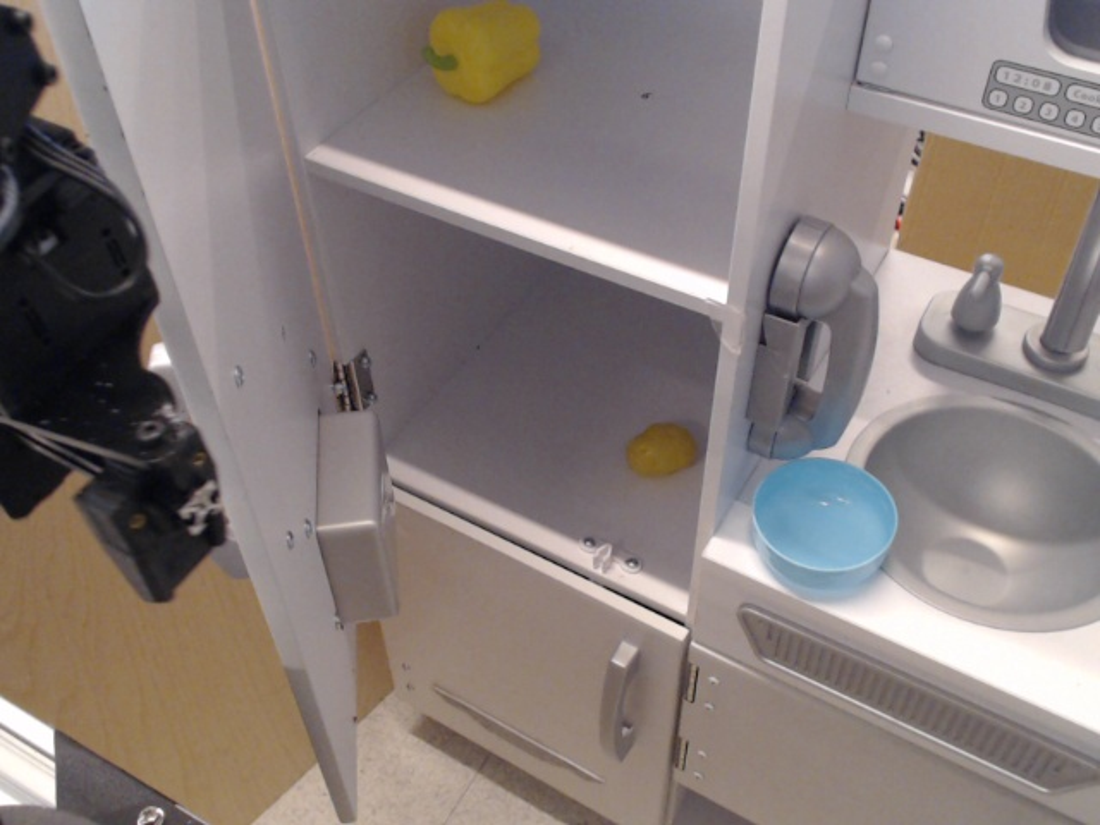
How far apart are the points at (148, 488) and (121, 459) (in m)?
0.017
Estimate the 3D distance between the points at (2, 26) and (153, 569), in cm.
12.3
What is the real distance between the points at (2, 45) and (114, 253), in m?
0.050
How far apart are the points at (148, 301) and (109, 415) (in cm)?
3.4
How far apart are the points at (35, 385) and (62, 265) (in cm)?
2.7
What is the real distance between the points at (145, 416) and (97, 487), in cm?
2.2
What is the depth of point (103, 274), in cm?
23.2
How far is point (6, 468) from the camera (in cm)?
27.9
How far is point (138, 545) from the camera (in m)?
0.239
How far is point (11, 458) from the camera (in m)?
0.279
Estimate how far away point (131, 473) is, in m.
0.229
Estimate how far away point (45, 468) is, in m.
0.291
